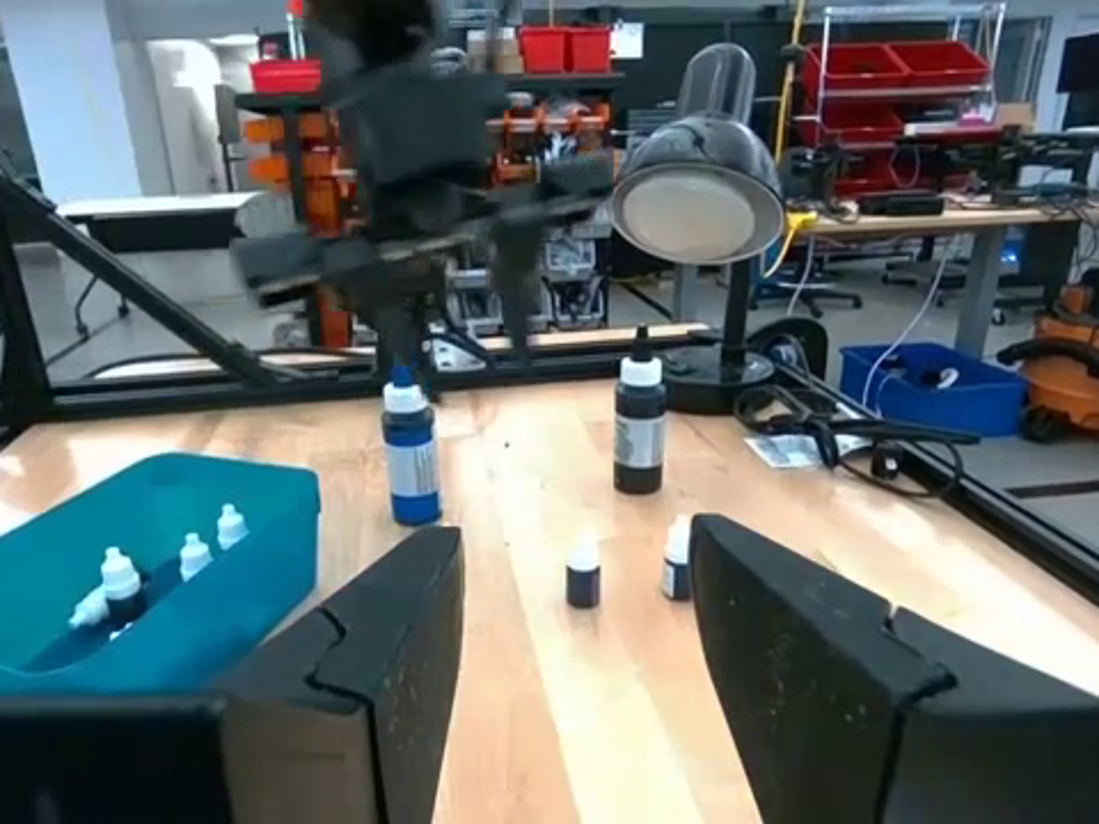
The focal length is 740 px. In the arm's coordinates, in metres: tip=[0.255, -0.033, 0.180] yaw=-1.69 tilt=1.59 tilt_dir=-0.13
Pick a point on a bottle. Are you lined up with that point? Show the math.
Bottle: at (637, 390)
Where the gripper would land, going straight down: below the picture
Gap right in the picture ≈ 0.075 m
Gap up in the picture ≈ 0.391 m
Picture right, in the arm's axes = (cos(yaw), sin(yaw)) = (cos(-1.69), sin(-1.69)) = (-0.119, -0.993)
Picture up, in the arm's axes = (-sin(yaw), cos(yaw)) = (0.993, -0.119)
Move = gap right * picture right + gap up * picture up = 0.075 * (-0.119, -0.993) + 0.391 * (0.993, -0.119) = (0.379, -0.121) m
Target = tip + move = (0.255, -0.033) + (0.379, -0.121) = (0.634, -0.154) m
Distance to move = sqrt(0.379^2 + (-0.121)^2) = 0.398 m
Lined up (within 0.02 m)? 0.398 >= 0.02, so no
